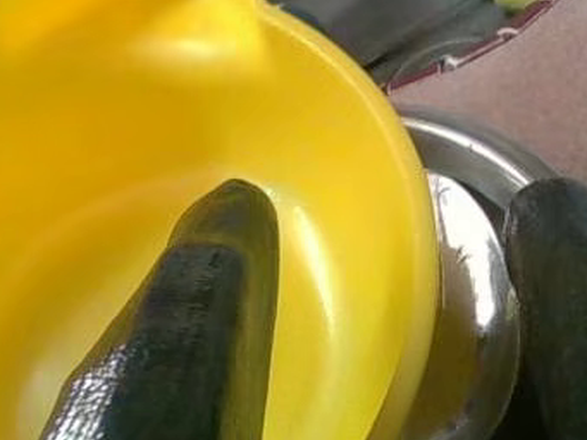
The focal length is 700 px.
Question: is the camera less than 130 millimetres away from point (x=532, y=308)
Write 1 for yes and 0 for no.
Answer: 1

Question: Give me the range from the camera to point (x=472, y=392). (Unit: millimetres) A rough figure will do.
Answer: 112 millimetres.

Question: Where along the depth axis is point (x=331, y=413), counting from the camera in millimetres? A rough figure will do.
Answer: 123 millimetres.

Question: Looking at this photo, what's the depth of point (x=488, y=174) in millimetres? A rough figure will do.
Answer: 138 millimetres.

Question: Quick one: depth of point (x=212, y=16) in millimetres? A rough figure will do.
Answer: 142 millimetres.

